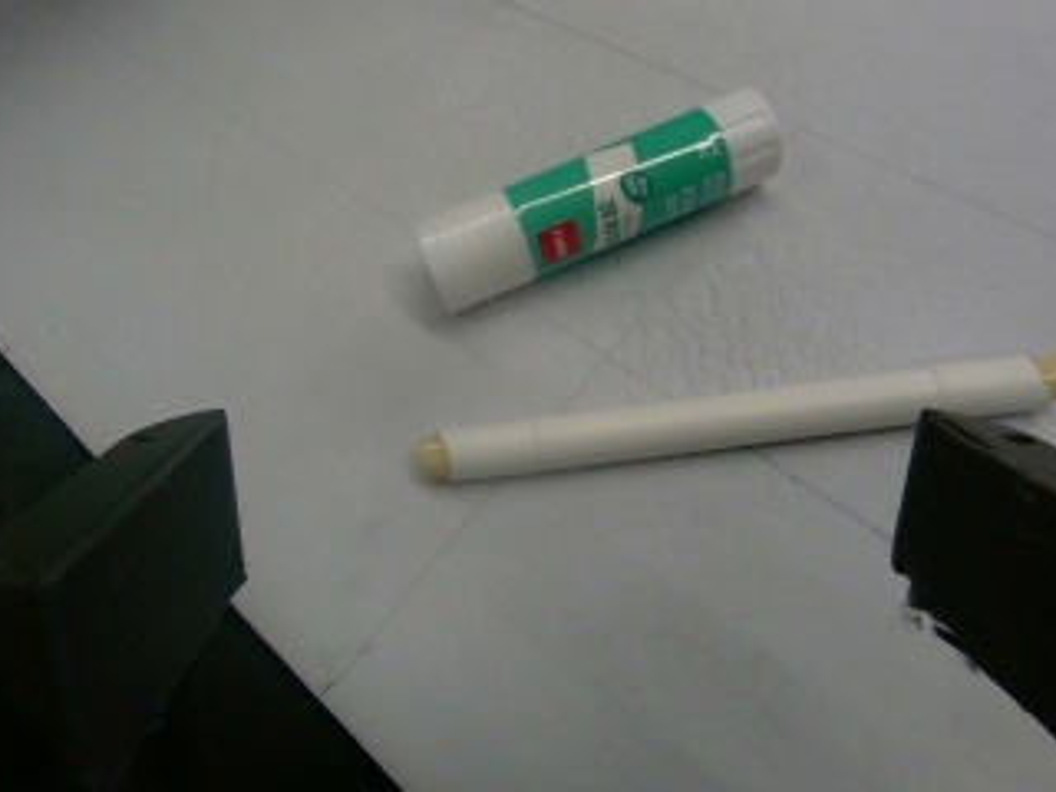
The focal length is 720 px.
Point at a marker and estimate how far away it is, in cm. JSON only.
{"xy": [998, 387], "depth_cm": 15.9}
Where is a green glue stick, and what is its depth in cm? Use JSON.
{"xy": [509, 239], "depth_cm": 18.4}
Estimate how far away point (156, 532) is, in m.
0.074
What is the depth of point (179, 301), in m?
0.223
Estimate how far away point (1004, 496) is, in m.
0.078
